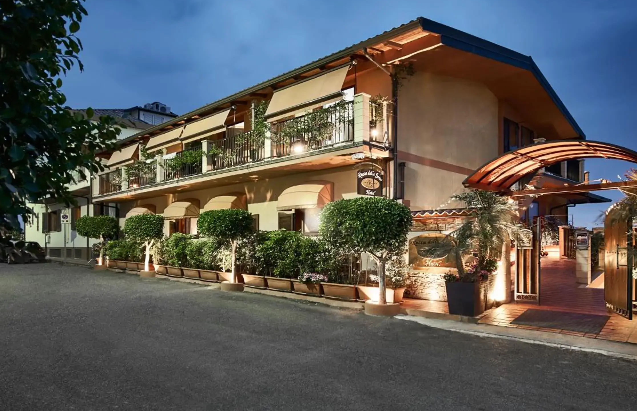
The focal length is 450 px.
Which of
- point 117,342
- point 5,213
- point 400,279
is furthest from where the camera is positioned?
point 400,279

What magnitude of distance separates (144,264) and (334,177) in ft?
37.7

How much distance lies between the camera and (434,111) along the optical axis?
48.1 ft

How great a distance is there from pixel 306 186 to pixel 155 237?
932cm

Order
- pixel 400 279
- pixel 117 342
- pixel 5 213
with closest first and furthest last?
1. pixel 5 213
2. pixel 117 342
3. pixel 400 279

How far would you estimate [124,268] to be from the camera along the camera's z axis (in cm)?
2322

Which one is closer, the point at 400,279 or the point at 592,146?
the point at 592,146

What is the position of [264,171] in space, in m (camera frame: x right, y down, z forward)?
(-1.88, -1.21, 16.10)

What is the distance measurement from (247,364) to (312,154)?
818cm

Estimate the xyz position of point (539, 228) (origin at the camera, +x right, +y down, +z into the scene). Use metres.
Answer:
(6.03, 0.62, 11.99)

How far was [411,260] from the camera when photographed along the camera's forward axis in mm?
12864

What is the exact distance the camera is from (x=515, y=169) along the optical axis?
10.9m

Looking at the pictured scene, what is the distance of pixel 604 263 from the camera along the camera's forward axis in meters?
10.8

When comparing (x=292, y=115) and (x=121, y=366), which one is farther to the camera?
(x=292, y=115)

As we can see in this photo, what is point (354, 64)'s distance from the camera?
44.3 feet

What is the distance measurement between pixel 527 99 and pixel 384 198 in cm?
1002

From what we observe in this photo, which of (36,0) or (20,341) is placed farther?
(20,341)

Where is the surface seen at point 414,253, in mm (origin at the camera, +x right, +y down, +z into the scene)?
(2781, 1389, 12874)

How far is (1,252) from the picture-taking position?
2471 millimetres

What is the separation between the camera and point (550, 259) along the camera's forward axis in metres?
23.8

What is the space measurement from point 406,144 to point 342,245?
4300 mm

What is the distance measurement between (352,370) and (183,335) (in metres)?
3.64

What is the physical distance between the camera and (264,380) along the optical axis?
228 inches
